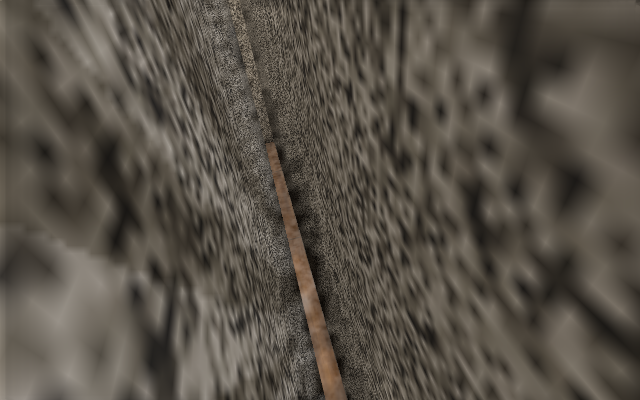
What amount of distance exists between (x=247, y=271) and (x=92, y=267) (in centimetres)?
11.5

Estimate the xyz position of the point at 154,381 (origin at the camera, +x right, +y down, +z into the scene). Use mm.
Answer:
(-24, 27, 47)

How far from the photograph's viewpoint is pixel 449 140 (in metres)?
0.06

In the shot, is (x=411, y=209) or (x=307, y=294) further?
(x=307, y=294)

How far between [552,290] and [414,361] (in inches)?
3.85

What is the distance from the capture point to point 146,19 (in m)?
0.09

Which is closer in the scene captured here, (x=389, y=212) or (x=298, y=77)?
(x=389, y=212)

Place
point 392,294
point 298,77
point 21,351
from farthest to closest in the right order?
point 298,77 → point 392,294 → point 21,351

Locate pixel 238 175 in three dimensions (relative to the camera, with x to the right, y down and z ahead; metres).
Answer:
(-0.055, -0.016, 0.213)

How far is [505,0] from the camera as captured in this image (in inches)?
1.67

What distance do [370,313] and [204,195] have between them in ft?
0.46

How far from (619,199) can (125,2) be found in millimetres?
102

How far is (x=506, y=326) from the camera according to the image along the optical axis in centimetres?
6.1

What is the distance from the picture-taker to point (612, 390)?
1.63 inches

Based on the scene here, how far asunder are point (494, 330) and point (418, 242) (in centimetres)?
3.2

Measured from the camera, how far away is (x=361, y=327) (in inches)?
10.11

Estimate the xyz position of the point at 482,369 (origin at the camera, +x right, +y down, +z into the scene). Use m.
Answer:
(0.038, 0.040, 0.075)

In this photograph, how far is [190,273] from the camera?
0.243 ft

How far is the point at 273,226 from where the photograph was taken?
19.28 inches

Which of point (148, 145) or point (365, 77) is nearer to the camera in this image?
point (148, 145)

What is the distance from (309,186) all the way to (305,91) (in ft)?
0.57

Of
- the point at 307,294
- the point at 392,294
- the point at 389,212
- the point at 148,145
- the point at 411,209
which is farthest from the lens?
the point at 307,294

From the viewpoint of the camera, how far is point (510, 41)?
0.04 m
